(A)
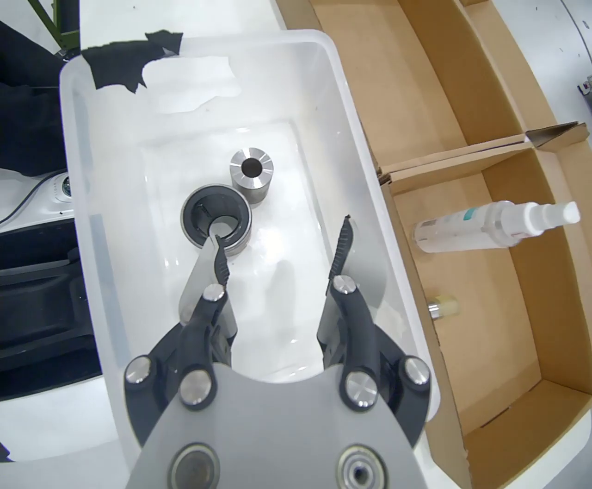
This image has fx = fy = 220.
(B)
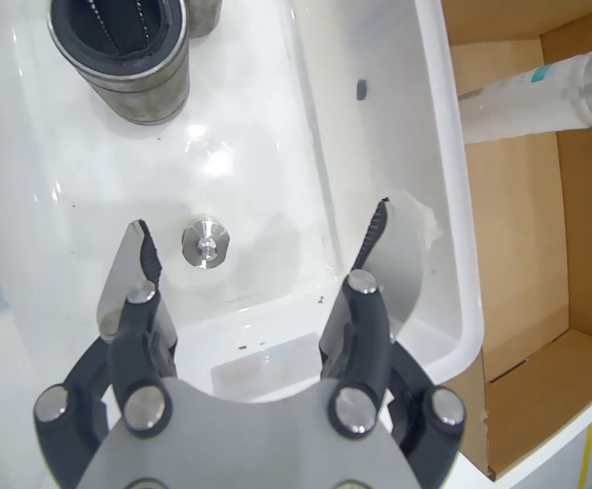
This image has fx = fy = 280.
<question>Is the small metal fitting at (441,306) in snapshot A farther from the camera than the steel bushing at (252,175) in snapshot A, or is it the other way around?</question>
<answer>The small metal fitting is deeper.</answer>
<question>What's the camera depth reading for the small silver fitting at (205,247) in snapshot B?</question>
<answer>176 millimeters or so.</answer>
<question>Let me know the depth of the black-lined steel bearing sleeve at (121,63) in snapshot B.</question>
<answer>The black-lined steel bearing sleeve at (121,63) in snapshot B sits about 90 millimeters away.</answer>
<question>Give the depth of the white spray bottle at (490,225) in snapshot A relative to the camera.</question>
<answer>It's roughly 170 millimeters from the lens.</answer>
